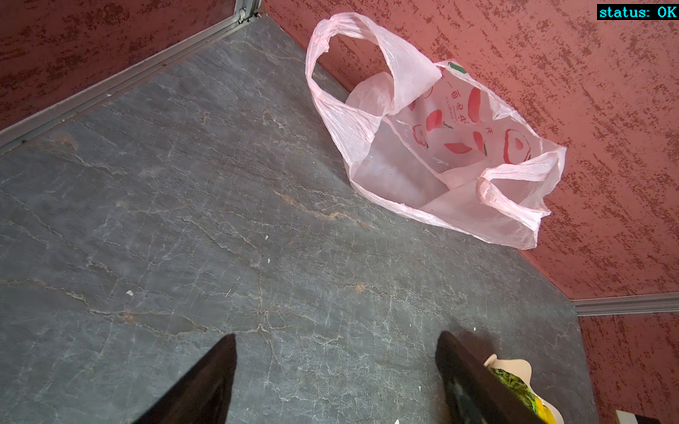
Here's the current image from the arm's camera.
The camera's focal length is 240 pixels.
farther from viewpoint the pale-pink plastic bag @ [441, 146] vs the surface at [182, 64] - the pale-pink plastic bag @ [441, 146]
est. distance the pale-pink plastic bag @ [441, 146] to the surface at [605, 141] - 28 cm
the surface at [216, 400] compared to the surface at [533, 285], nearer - the surface at [216, 400]
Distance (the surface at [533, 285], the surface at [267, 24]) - 87 cm
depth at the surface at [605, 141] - 44 cm
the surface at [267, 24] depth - 47 cm
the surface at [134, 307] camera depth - 23 cm
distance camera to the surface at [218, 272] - 28 cm
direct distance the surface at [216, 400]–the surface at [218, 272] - 22 cm
